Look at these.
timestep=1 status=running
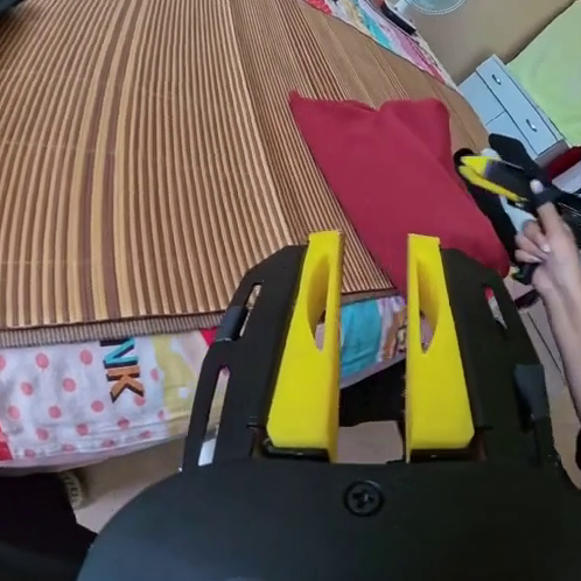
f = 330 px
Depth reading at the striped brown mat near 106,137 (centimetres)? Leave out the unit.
25.4
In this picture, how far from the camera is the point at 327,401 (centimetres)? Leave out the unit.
7.3
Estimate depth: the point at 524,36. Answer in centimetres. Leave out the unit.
161.7
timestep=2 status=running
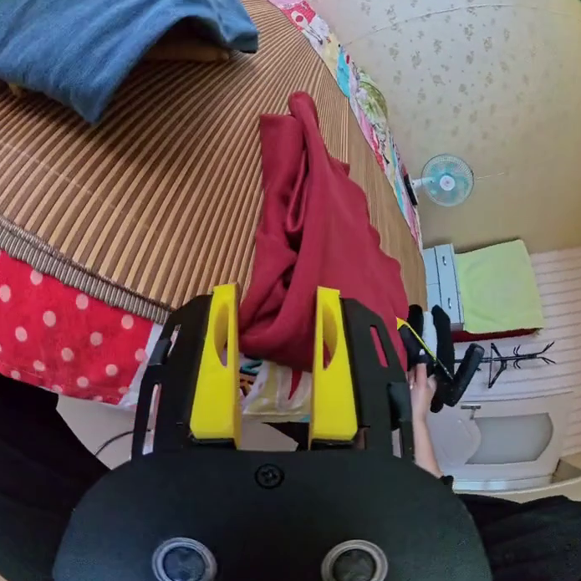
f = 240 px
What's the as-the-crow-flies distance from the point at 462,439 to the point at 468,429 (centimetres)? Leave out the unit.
13.1
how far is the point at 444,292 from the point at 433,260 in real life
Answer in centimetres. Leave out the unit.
42.5
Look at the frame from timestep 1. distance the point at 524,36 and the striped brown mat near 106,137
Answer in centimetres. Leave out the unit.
300.4
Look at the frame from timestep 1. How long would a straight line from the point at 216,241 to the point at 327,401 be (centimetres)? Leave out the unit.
22.6
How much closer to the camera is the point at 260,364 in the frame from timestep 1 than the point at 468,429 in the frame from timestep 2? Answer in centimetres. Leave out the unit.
168.2
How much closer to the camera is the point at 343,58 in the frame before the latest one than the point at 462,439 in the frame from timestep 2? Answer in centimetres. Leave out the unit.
112.8
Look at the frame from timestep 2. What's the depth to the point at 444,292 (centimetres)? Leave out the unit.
215.5
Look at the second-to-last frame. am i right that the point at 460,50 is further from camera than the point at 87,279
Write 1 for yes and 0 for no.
1
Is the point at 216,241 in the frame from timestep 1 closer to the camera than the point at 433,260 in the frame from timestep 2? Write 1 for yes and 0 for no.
1
